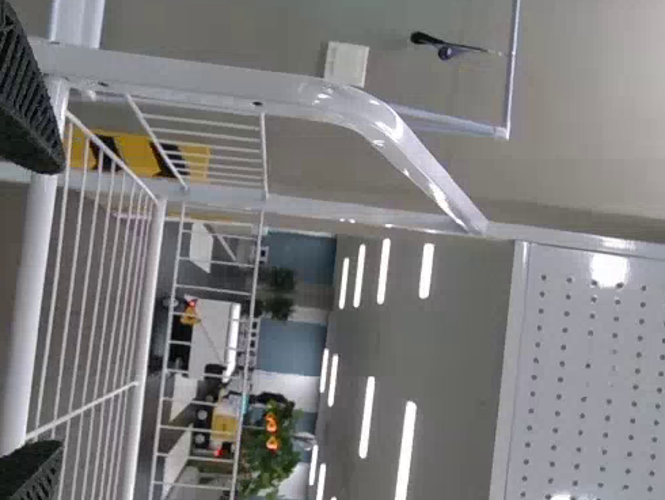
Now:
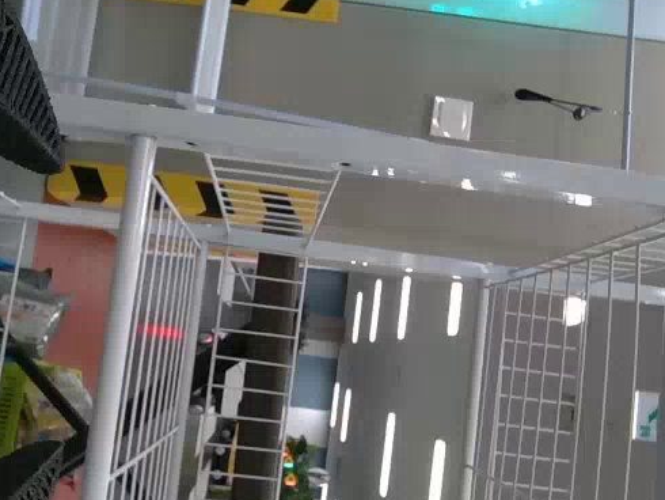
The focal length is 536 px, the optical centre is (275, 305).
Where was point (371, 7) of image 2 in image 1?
out of view
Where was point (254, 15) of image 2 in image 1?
out of view
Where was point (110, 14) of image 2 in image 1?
out of view
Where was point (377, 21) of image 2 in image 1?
out of view
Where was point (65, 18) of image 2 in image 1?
out of view
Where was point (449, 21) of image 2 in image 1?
out of view
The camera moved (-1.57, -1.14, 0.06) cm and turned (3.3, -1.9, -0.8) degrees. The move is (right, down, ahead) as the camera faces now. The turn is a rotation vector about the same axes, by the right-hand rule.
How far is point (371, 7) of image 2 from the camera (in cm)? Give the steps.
In image 1: out of view, so can't triangulate
Depth ~ 160.3 cm
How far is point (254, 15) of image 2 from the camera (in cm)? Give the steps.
In image 1: out of view, so can't triangulate
Depth ~ 160.2 cm
